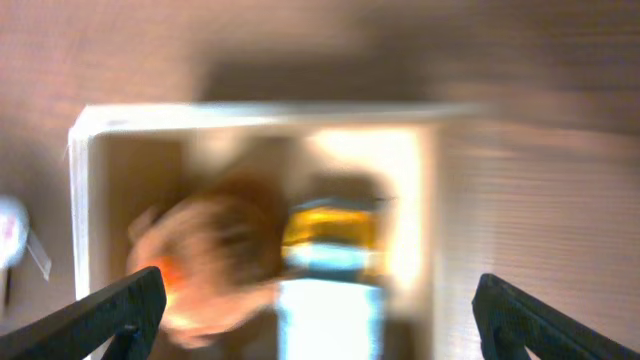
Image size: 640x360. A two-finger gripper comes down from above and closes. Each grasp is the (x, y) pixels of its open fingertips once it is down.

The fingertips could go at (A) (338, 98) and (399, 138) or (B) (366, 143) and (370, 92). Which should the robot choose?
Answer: B

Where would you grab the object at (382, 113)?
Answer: [[371, 91], [371, 144]]

